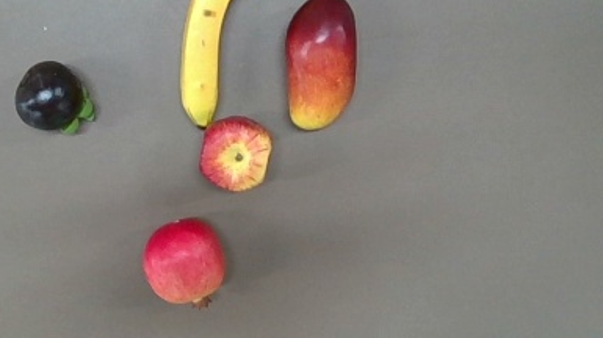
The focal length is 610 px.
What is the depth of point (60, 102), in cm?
53.6
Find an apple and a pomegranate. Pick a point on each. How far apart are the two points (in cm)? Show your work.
Apple: at (237, 154), depth ≈ 53.3 cm
Pomegranate: at (185, 262), depth ≈ 55.2 cm
Difference across the image ≈ 10.9 cm
Depth difference = 55.2 - 53.3 = 1.9 cm
Straight-line distance = √(difference across the image² + depth difference²) = √(10.9² + 1.9²) = 11.1 cm
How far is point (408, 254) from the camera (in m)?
0.618
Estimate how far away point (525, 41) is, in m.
0.578
